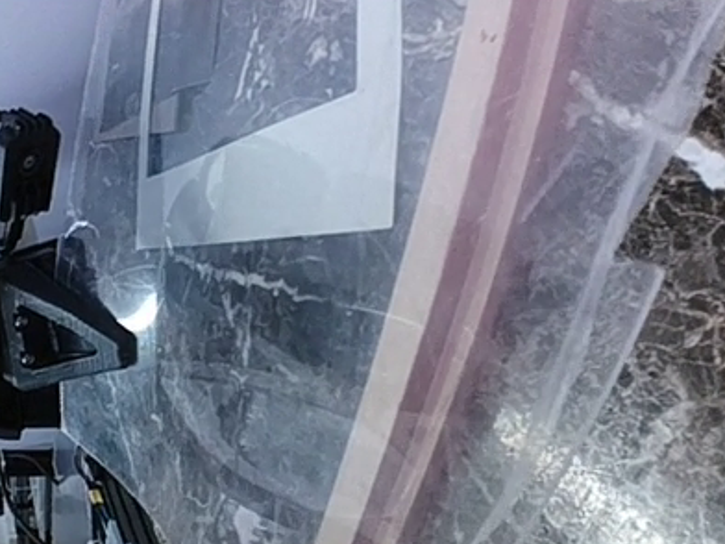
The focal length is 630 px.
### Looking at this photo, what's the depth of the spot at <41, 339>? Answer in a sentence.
The distance between the lens and the spot at <41, 339> is 29 cm.

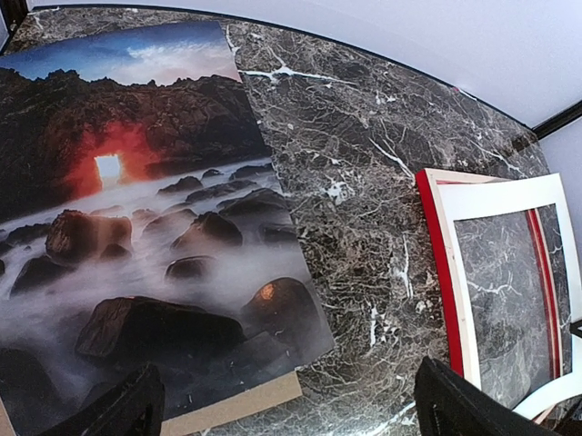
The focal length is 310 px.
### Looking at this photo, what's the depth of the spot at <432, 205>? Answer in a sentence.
The distance between the lens and the spot at <432, 205> is 35 cm.

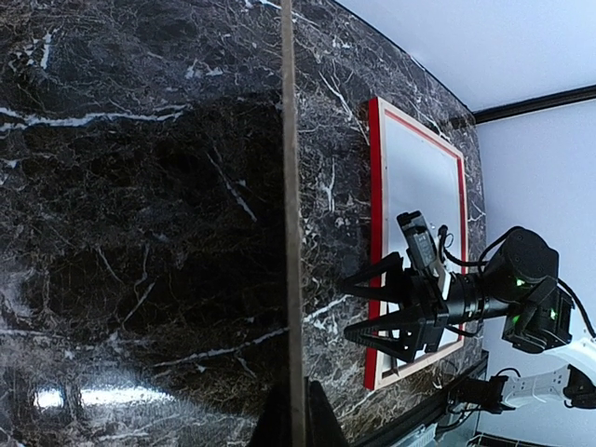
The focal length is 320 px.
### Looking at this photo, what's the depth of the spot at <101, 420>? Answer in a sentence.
The distance between the lens and the spot at <101, 420> is 21 cm.

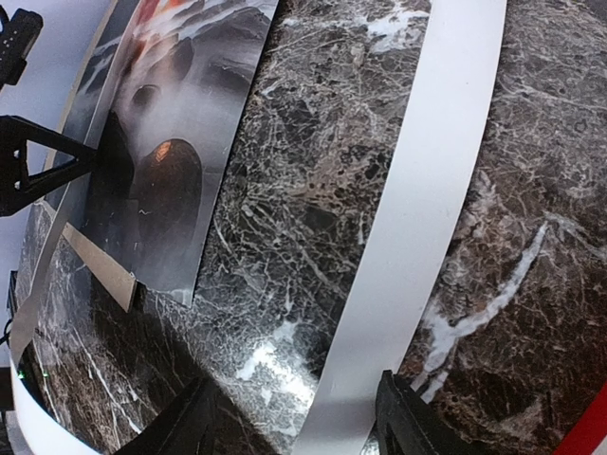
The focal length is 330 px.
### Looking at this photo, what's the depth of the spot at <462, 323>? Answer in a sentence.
The distance between the lens and the spot at <462, 323> is 9 cm.

